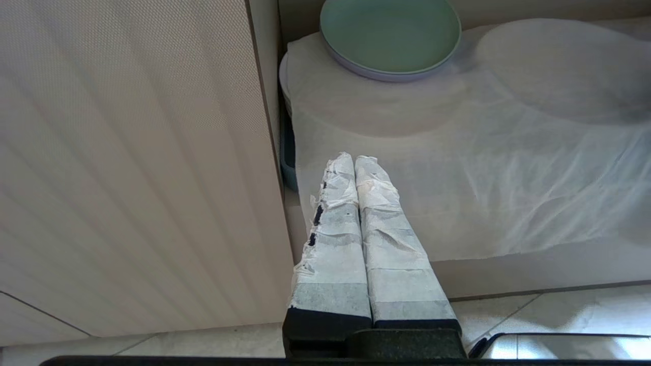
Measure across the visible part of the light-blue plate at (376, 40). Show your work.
Physical span ≈ 18.6 cm
Opposite edges: (325, 40), (459, 40)
Apparent span = 459 - 325 = 134 px
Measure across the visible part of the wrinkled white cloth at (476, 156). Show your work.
Physical span ≈ 35.6 cm
Opposite edges: (468, 30), (483, 257)
Apparent span = sqrt((483 - 468)^2 + (257 - 30)^2) = 227 px
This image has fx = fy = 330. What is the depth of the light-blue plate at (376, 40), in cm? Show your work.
Depth = focal length * physical span / apparent span = 330 * 18.6 / 134 = 45.8 cm
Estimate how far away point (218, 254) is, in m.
0.414
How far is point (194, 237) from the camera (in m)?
0.381
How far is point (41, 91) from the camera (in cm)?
22.6
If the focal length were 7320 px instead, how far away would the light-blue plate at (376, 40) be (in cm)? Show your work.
Depth = focal length * physical span / apparent span = 7320 * 18.6 / 134 = 1016.1 cm
